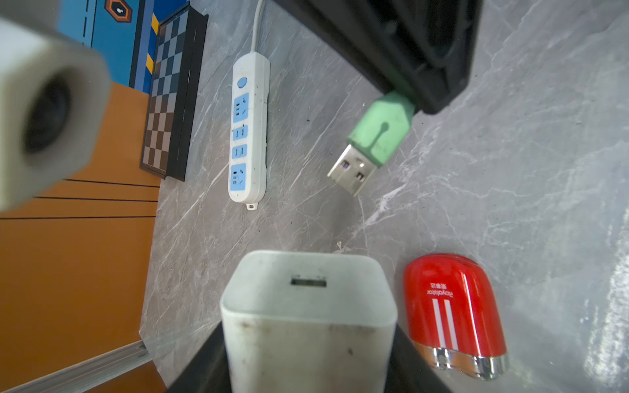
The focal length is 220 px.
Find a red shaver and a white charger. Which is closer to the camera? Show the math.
Red shaver: at (449, 307), depth ~ 14.3 cm
White charger: at (308, 295), depth ~ 7.0 cm
Compare the depths: 7.0 < 14.3
Closer to the camera: white charger
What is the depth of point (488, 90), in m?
0.163
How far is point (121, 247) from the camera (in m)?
0.522
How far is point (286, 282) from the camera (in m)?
0.075
